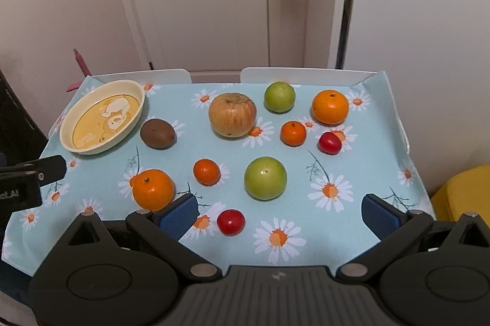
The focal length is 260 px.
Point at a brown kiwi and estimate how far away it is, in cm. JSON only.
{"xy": [158, 133], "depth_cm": 36.5}
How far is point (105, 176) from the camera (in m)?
0.343
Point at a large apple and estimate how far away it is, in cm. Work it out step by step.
Location: (232, 114)
Edge pixels: (208, 115), (256, 115)
Span in the image = 256 - 208 = 48 px
Actual span ≈ 7.1 cm
Distance = focal length × actual span / span in the image = 260 × 7.1 / 48 = 38.5 cm
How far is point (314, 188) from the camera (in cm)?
33.8
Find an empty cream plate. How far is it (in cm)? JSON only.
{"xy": [65, 130], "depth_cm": 37.7}
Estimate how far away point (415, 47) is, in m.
0.482
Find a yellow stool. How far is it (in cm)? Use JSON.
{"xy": [480, 199], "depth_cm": 63.1}
